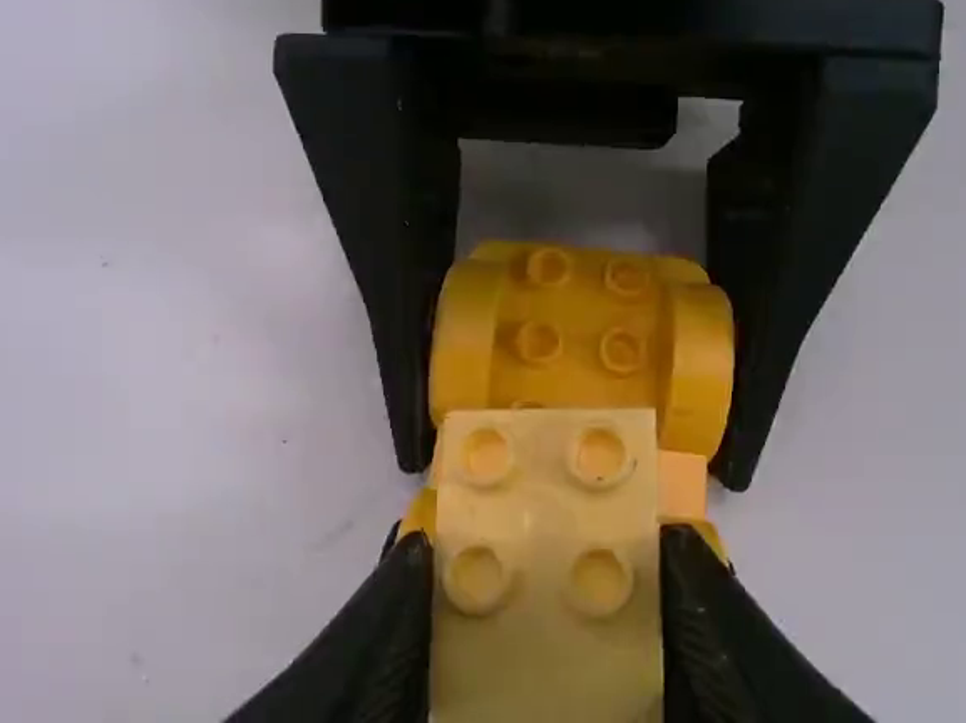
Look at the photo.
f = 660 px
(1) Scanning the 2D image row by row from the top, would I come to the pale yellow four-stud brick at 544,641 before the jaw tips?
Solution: No.
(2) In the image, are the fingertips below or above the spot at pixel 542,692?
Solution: Above.
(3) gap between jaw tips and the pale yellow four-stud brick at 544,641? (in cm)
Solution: 1.2 centimetres.
